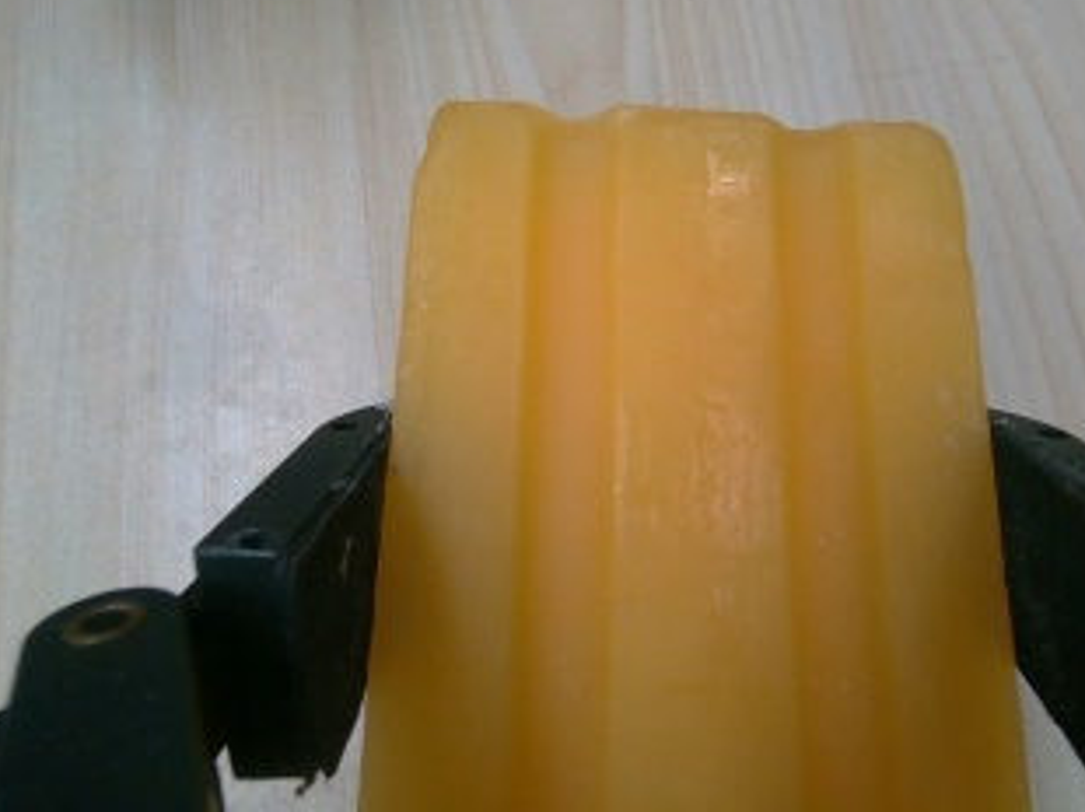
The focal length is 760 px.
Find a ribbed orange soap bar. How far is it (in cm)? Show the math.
Position in the image: (694, 593)
Opposite edges: (393, 458), (988, 458)
Size in pixels = 988 - 393 = 595 px
Real size ≈ 6.6 cm
Depth = focal length × real size / size in pixels = 760 × 6.6 / 595 = 8.4 cm
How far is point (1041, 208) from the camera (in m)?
0.20
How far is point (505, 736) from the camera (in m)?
0.08
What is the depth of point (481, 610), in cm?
7.9
